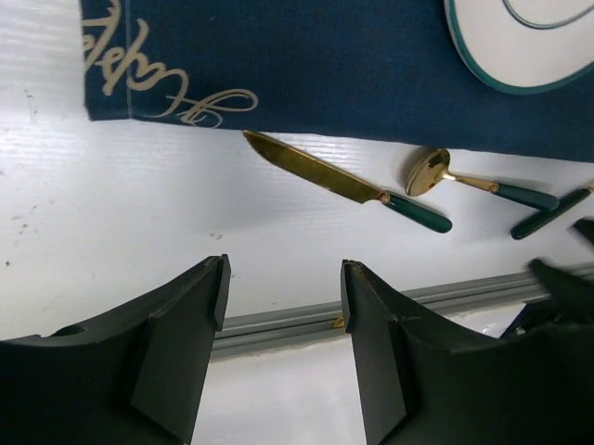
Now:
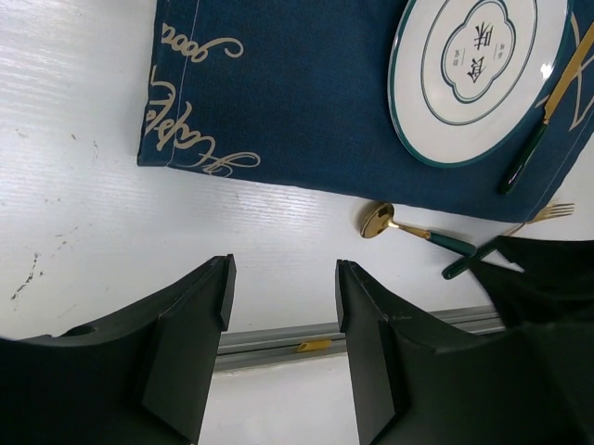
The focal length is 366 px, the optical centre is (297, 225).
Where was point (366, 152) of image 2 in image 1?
[410, 79]
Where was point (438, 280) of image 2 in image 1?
[505, 241]
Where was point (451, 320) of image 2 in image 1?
[520, 285]
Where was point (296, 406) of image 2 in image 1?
[336, 383]
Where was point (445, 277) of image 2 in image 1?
[515, 237]
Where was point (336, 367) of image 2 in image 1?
hidden
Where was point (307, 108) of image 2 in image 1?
[321, 18]
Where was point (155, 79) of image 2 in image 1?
out of view
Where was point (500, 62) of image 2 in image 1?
out of view
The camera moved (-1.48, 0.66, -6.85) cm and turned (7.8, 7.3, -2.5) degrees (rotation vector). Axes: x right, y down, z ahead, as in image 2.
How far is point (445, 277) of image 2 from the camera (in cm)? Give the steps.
Same point in image 1: (515, 237)
Lens distortion: small
Corrected for the turn = (515, 237) rotated by (-7.8, -7.3, 2.5) degrees = (457, 293)
Parallax in y = 293 - 277 = 16 px
Pixels from centre = 293 - 225 = 68 px
Depth = (focal length * move down - pixels from centre * move ahead) / parallax = (366 * 0.66 - 68 * (-6.85)) / 16 = (241.56 - (-465.8)) / 16 = 707.36 / 16 = 44.2 cm
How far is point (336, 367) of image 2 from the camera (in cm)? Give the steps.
Same point in image 1: hidden, so can't triangulate
Depth by eye ≈ 43.9 cm
